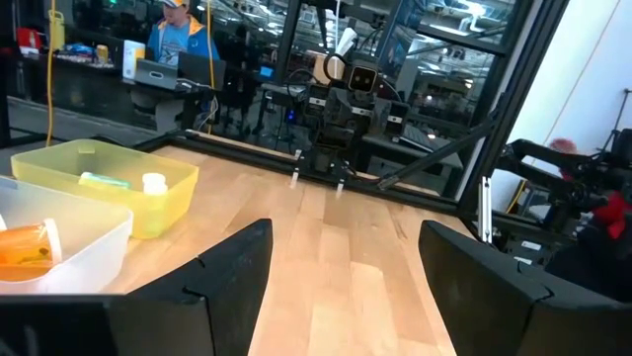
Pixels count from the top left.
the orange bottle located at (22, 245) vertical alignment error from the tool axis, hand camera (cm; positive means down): +10.0
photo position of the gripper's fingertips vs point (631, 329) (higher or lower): higher
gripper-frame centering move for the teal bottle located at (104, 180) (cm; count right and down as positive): -28.9, +8.3
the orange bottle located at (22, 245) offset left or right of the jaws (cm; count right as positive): -28.5
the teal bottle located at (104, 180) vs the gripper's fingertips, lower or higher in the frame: higher
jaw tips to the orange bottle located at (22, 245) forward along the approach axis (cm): 15.7
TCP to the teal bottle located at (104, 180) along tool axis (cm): 28.9
